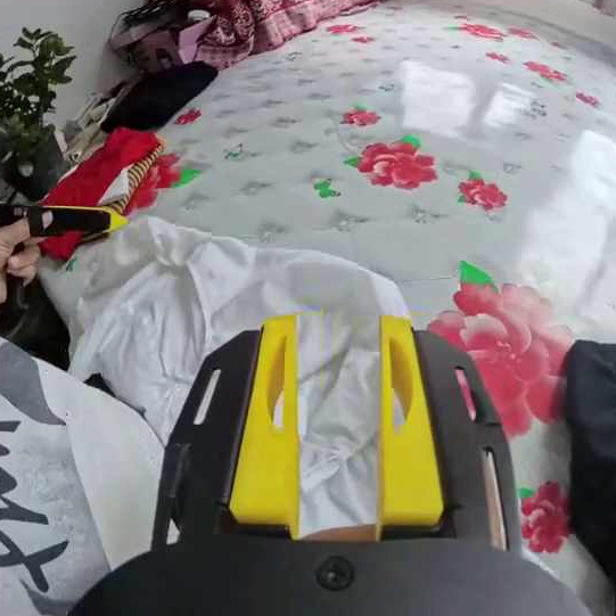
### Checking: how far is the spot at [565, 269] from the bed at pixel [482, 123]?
My estimate is 44.2 cm.

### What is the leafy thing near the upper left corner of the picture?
a potted plant

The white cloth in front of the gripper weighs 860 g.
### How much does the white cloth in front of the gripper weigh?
860 g

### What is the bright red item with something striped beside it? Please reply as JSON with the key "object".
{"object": "folded cloth or clothing"}

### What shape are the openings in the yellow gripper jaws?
They are curved, like half ovals.

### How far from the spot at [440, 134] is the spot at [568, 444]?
It comes to 65.8 cm.

